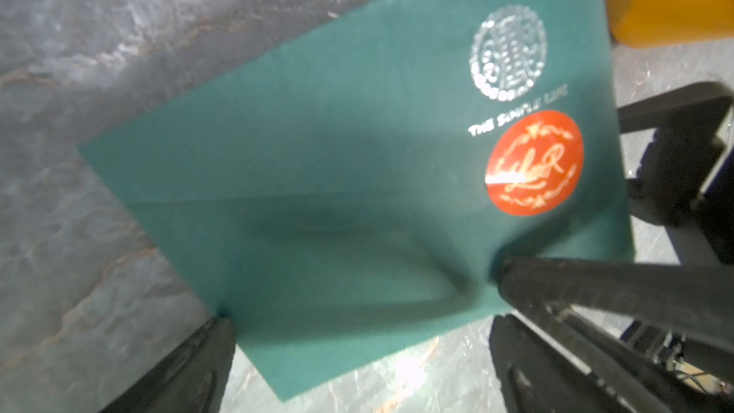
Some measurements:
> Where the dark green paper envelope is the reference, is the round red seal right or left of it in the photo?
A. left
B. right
B. right
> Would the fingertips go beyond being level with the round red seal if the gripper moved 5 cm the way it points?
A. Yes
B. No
A. Yes
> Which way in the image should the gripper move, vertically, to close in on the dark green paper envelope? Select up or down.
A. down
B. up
B. up
